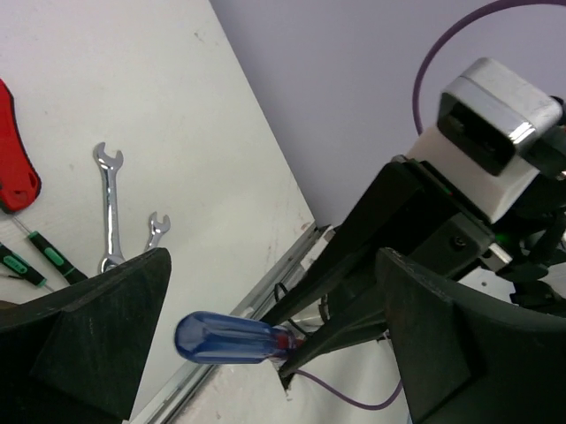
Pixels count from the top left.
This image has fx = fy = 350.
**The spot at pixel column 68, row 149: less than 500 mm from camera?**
yes

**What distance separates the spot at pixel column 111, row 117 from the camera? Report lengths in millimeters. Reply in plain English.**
Estimated at 440 mm.

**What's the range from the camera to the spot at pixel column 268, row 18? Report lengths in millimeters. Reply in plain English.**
Close to 723 mm.

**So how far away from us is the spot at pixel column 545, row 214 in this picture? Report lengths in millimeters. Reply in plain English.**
Roughly 218 mm.

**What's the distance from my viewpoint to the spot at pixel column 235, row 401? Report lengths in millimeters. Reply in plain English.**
That's 456 mm.

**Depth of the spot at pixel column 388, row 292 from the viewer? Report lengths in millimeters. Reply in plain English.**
Depth: 134 mm.

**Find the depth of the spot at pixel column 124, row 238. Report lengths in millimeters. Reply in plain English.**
The spot at pixel column 124, row 238 sits about 405 mm away.

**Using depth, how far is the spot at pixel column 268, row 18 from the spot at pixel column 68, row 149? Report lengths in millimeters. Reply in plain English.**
approx 527 mm

